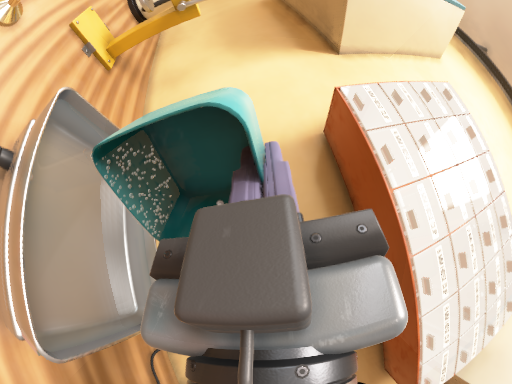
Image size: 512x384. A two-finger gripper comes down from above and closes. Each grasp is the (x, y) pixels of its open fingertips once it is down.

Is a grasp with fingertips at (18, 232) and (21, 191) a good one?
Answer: No

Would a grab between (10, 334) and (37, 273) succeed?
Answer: Yes

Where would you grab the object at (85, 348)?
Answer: [[7, 194], [34, 203]]

